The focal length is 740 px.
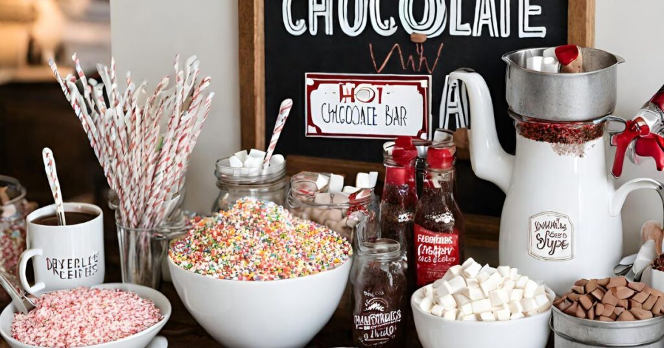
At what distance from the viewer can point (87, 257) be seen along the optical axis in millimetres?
1284

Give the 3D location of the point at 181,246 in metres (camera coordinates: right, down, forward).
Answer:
(-0.24, 0.11, 1.16)

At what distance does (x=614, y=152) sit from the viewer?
1140mm

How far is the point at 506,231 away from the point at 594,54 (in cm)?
29

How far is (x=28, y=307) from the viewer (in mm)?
1185

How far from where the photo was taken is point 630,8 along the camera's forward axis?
1.08 m

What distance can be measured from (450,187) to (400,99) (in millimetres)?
196

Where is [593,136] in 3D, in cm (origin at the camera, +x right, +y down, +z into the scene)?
(37, -5, 103)

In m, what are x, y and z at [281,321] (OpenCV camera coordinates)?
(-0.07, 0.21, 1.08)

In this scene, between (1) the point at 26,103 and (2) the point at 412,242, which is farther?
(1) the point at 26,103

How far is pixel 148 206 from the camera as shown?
4.25ft

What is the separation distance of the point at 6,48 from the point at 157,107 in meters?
0.66

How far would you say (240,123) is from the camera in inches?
55.6

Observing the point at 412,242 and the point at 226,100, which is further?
the point at 226,100

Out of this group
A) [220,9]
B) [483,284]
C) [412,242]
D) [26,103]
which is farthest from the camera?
[26,103]

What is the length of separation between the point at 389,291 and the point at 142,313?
392 mm

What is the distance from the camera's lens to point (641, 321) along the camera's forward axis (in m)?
0.90

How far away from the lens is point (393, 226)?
1.17m

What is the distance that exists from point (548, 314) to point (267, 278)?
1.27ft

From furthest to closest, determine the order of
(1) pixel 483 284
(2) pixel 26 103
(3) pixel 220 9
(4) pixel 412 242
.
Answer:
1. (2) pixel 26 103
2. (3) pixel 220 9
3. (4) pixel 412 242
4. (1) pixel 483 284

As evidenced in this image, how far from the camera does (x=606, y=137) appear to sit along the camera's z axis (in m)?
1.08

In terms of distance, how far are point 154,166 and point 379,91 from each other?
407mm
